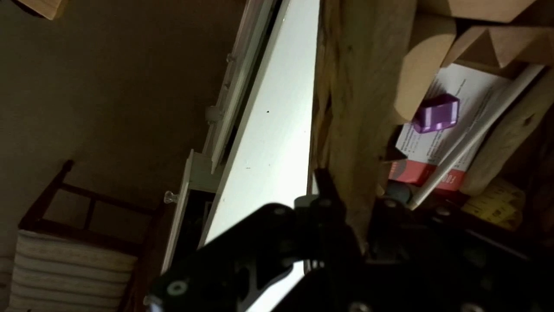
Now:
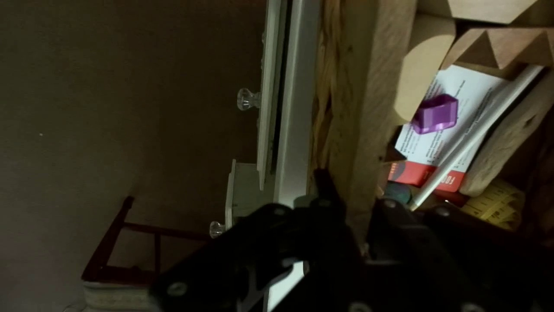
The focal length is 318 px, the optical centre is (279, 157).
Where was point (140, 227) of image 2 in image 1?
[77, 190]
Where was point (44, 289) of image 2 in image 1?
out of view
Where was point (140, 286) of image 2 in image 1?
[73, 240]
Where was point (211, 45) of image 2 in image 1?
[179, 44]
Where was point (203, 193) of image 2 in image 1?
[143, 168]
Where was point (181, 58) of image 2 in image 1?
[150, 49]
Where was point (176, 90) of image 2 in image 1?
[138, 74]
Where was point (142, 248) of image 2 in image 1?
[72, 210]
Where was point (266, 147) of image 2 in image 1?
[221, 146]
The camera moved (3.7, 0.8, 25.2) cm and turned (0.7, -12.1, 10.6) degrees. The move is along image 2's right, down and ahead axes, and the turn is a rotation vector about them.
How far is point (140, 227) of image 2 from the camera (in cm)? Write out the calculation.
In image 1: (77, 190)
Lens distortion: small
Without the rotation = (77, 190) rotated by (-0.7, 12.1, -10.6) degrees = (169, 218)
Disparity in x = 169 − 140 = 29 px
Pixels from centre = 169 − 279 = -110 px
Depth = (focal length × move right − pixels from centre × move ahead) ÷ disparity = (318 × 3.7 − (-110) × 25.2) ÷ 29 = (1176.6 − (-2772)) ÷ 29 = 3948.6 ÷ 29 = 136.2 cm
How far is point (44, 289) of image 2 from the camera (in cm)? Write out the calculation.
In image 1: out of view, so can't triangulate
Estimated depth ≈ 171.6 cm
